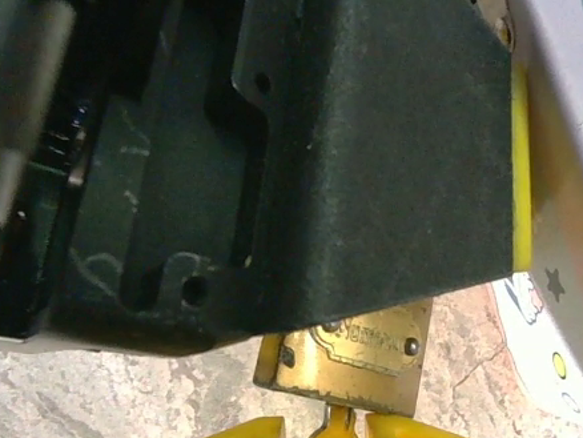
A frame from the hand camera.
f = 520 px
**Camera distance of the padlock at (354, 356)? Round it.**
Approximately 8 cm.

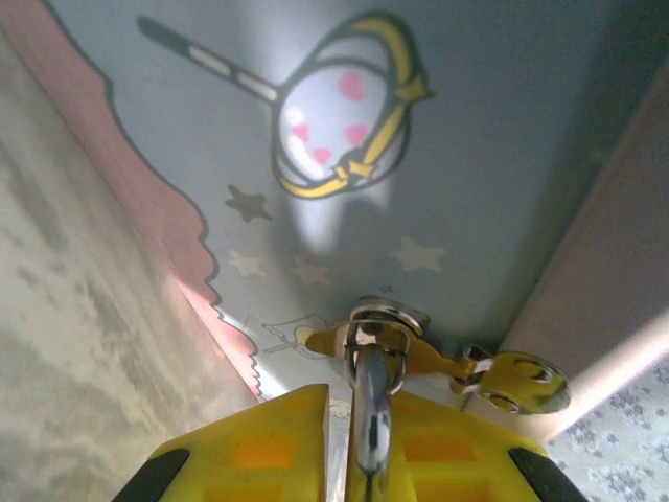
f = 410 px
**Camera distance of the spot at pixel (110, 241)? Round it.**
Approximately 6 cm.

